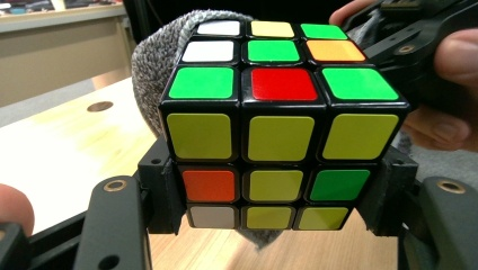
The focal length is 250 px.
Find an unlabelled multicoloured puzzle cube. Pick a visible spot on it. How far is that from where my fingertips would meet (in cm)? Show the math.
Where the fingertips would meet: at (260, 139), depth ~ 11.2 cm
Unlabelled multicoloured puzzle cube: at (283, 111), depth ~ 6.3 cm
Ahead = object depth - fingertip depth = 6.3 - 11.2 = -4.9 cm
Right of the fingertips ~ 0.2 cm
Down from the fingertips ~ -0.8 cm
Total distance = sqrt(ahead**2 + right**2 + down**2) = sqrt((-4.9)**2 + 0.2**2 + (-0.8)**2) = 5.0 cm
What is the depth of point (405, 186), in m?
0.073
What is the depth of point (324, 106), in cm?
6.2
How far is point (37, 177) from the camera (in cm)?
30.9
